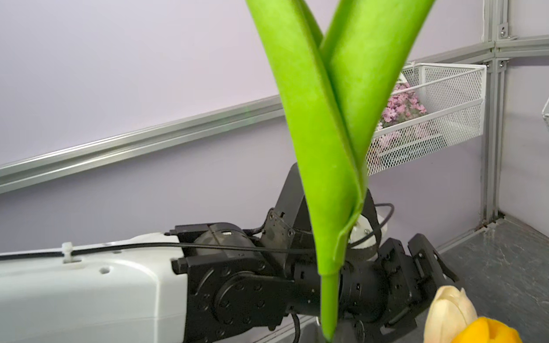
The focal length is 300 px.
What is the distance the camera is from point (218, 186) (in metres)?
0.51

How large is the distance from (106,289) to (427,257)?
23.5cm

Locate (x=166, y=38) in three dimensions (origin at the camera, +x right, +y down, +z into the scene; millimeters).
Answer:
(-142, -171, 441)

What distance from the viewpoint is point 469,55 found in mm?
532

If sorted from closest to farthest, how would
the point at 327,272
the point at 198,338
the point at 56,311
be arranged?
the point at 327,272, the point at 56,311, the point at 198,338

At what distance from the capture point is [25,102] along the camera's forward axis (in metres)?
0.43

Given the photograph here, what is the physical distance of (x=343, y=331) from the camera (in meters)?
0.09

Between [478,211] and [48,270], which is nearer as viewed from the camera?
[48,270]

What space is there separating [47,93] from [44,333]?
35.9 centimetres

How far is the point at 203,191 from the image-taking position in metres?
0.50

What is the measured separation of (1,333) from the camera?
0.15 m

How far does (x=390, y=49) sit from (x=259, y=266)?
165 mm

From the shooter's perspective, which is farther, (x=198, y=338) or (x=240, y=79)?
(x=240, y=79)

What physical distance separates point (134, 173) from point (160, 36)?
18.6 centimetres

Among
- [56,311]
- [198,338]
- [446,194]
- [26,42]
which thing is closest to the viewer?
[56,311]

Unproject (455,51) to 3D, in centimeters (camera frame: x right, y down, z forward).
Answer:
(35.9, -22.3, 53.5)

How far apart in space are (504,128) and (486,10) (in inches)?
9.42

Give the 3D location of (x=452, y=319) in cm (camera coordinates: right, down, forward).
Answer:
(10.1, 7.8, 15.1)

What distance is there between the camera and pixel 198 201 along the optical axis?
507 mm

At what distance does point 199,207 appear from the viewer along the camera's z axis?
0.51 m

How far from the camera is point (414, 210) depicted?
0.62 m

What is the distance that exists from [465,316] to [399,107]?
0.34 m

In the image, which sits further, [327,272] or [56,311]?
[56,311]
